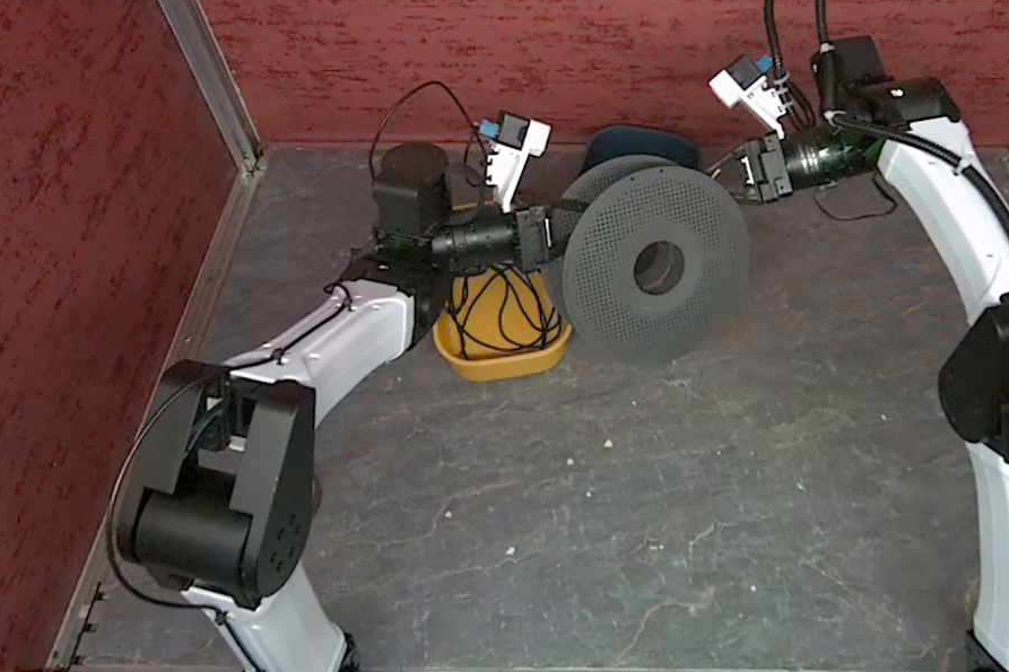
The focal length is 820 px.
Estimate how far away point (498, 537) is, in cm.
87.6
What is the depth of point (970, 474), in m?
0.93
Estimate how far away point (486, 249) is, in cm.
76.6
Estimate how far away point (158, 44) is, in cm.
104.9
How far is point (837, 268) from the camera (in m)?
1.12
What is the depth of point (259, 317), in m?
1.06
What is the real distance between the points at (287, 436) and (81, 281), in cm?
56.3
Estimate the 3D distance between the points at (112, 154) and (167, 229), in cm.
15.4
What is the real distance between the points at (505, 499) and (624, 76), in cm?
59.2
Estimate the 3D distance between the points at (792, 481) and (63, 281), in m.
0.81
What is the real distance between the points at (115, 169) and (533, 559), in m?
0.65
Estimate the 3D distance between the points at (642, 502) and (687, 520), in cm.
5.3
